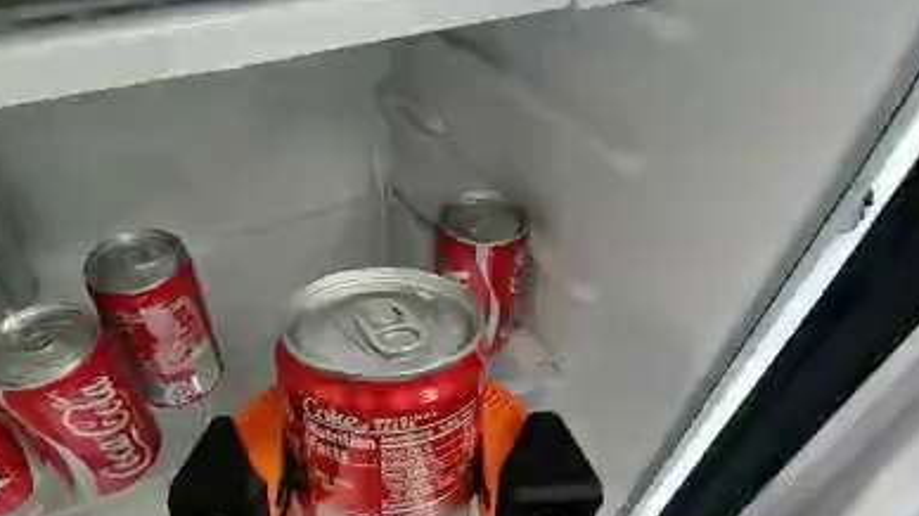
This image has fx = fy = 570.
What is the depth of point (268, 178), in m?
0.505
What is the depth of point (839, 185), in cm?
19.2
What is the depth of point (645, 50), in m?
0.242
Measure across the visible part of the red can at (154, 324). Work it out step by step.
Real size ≈ 10.6 cm
Opposite edges: (127, 232), (179, 406)
Apparent size = √((179 - 127)² + (406 - 232)²) = 182 px
